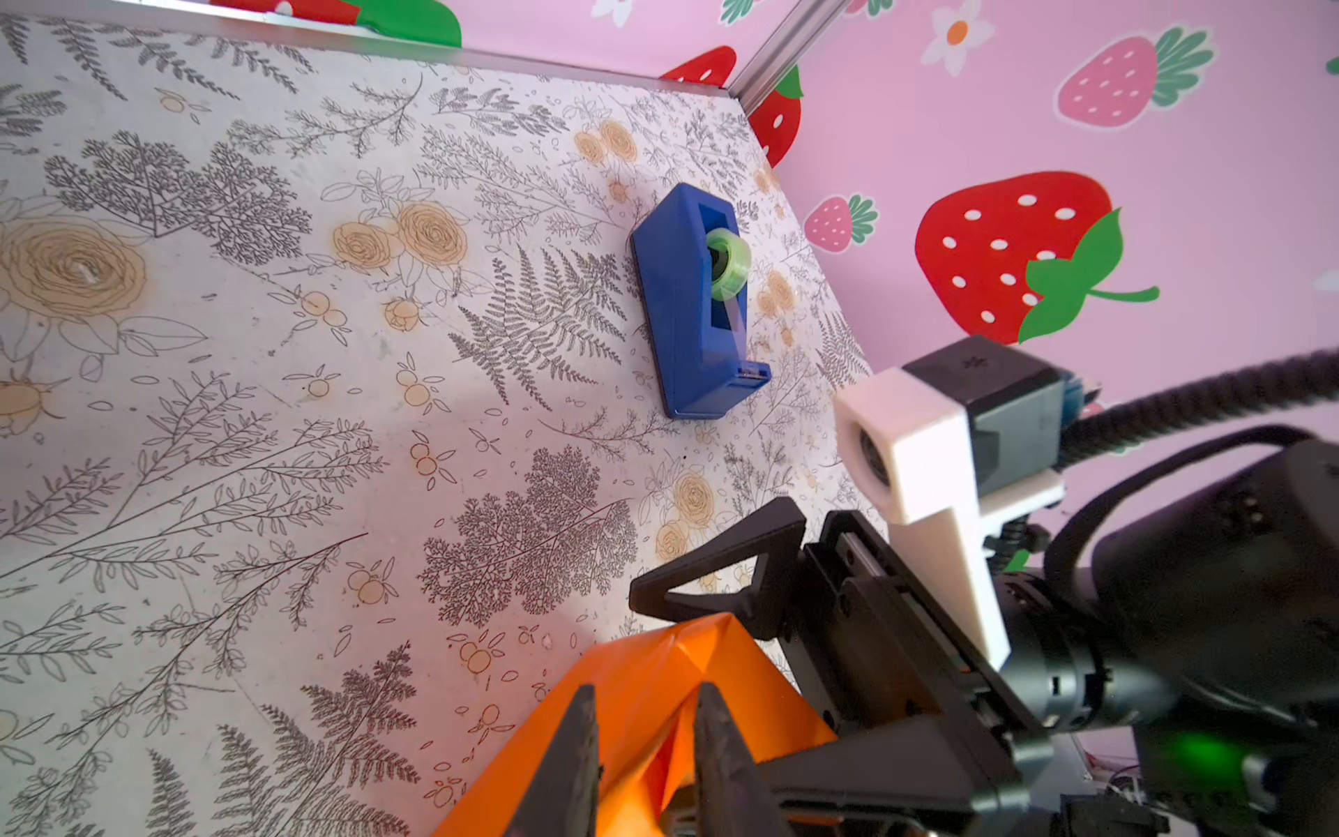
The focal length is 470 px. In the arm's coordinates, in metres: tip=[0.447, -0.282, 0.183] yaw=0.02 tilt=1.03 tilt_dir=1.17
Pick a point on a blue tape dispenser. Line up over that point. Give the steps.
Blue tape dispenser: at (690, 251)
Spot straight below the gripper: (439, 689)
Offset right in the picture ≈ 0.108 m
Offset up in the picture ≈ 0.261 m
Picture right, in the arm's axes = (cos(yaw), sin(yaw)) = (cos(0.02), sin(0.02)) = (1.000, 0.020)
Picture up, in the arm's axes = (-sin(yaw), cos(yaw)) = (-0.020, 1.000)
Move = offset right × picture right + offset up × picture up = 0.108 × (1.000, 0.020) + 0.261 × (-0.020, 1.000) = (0.103, 0.263) m
Target = tip + move = (0.447, -0.282) + (0.103, 0.263) = (0.550, -0.019) m
Distance to move = √(0.103² + 0.263²) = 0.282 m
Lined up before moving (within 0.02 m)? 0.282 ≥ 0.02, so no
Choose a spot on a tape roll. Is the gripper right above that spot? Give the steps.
Tape roll: at (732, 257)
Spot straight below the gripper: (439, 689)
Offset right in the picture ≈ 0.134 m
Offset up in the picture ≈ 0.258 m
Picture right, in the arm's axes = (cos(yaw), sin(yaw)) = (cos(0.02), sin(0.02)) = (1.000, 0.020)
Picture up, in the arm's axes = (-sin(yaw), cos(yaw)) = (-0.020, 1.000)
Move = offset right × picture right + offset up × picture up = 0.134 × (1.000, 0.020) + 0.258 × (-0.020, 1.000) = (0.129, 0.261) m
Target = tip + move = (0.447, -0.282) + (0.129, 0.261) = (0.576, -0.021) m
Distance to move = √(0.129² + 0.261²) = 0.291 m
Lined up (within 0.02 m)? 0.291 ≥ 0.02, so no
